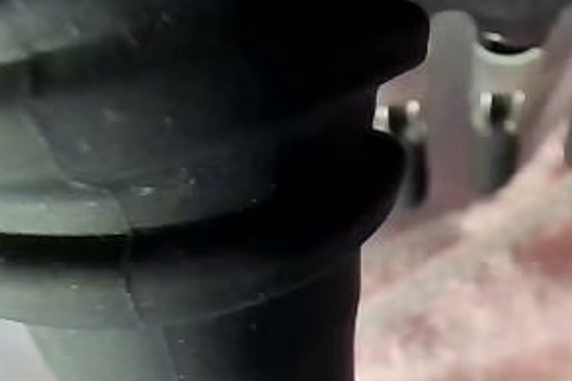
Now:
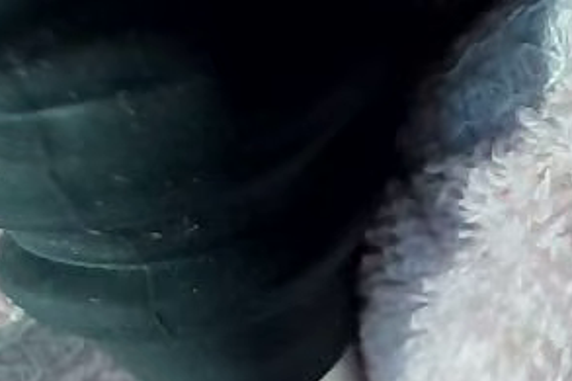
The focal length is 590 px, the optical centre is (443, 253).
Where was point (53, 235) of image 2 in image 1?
on the gripper
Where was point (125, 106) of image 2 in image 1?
on the gripper
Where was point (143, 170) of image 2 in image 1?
on the gripper
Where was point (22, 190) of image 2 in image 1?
on the gripper
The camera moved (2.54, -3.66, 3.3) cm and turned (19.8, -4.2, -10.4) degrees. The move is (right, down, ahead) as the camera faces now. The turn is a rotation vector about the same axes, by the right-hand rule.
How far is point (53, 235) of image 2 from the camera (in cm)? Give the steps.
Match in image 1: it moves with the camera, so can't triangulate
Estimated depth: about 5.3 cm
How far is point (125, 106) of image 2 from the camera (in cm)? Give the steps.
Match in image 1: it moves with the camera, so can't triangulate
Estimated depth: about 4.5 cm
